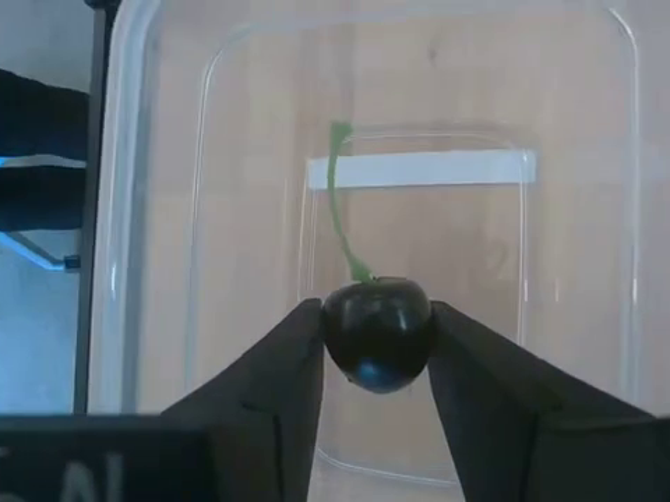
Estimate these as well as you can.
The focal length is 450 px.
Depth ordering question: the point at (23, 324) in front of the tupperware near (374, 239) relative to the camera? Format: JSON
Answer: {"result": false}
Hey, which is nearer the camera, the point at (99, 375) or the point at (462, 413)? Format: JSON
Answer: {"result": "point at (462, 413)"}
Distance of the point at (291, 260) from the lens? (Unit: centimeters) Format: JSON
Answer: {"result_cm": 17.9}
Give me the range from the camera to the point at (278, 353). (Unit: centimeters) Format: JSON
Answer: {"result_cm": 7.6}
